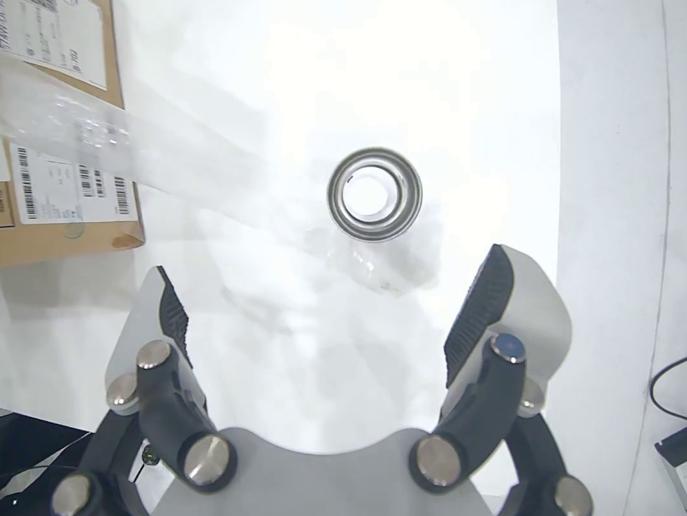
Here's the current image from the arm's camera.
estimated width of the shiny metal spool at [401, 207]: 4.4 cm
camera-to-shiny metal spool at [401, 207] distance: 14.0 cm
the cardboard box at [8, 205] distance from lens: 18.0 cm
